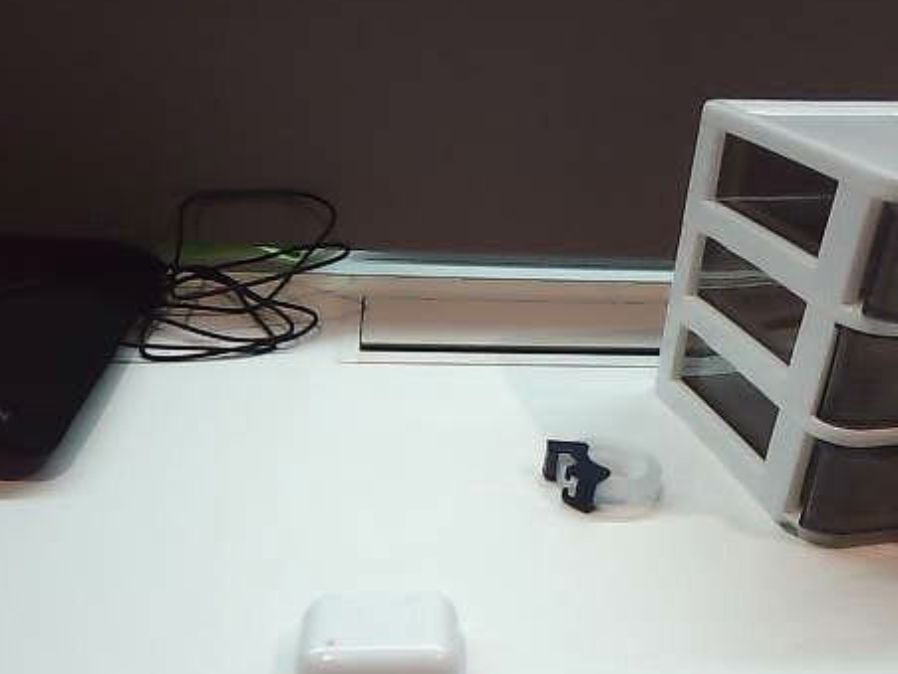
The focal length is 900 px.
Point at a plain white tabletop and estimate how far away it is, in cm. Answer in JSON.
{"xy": [74, 645], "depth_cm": 32.5}
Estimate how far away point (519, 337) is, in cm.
59.5
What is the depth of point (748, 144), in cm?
43.3
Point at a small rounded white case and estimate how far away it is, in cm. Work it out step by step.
Location: (384, 649)
Edges: (299, 649), (463, 649)
Size in pixels = 463 - 299 = 164 px
Real size ≈ 5.6 cm
Depth = focal length × real size / size in pixels = 900 × 5.6 / 164 = 30.7 cm
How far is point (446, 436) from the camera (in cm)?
47.2
